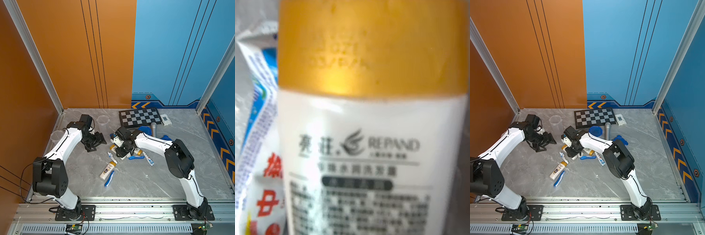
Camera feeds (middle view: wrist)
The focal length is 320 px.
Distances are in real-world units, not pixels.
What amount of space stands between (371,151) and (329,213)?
1.5 centimetres

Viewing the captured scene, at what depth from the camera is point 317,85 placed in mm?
62

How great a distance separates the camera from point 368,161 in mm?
63

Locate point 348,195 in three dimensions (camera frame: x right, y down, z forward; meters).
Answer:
(-0.001, 0.014, 0.065)

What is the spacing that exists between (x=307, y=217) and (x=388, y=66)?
0.112 feet

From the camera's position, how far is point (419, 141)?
0.061 m

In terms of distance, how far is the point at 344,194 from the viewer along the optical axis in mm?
65

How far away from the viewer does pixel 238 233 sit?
0.375 feet

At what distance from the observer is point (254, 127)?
0.115 m

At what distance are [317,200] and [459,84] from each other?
0.119 ft

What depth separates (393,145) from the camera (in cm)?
6.1

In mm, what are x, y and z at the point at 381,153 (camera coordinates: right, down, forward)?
(6, 6, 62)

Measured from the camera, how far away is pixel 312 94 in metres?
0.062

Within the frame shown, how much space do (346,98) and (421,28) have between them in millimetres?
18

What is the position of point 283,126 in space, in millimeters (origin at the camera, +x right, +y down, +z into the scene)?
(-15, 2, 69)

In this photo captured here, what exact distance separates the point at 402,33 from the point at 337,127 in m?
0.021

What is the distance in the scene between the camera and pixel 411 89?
59 mm
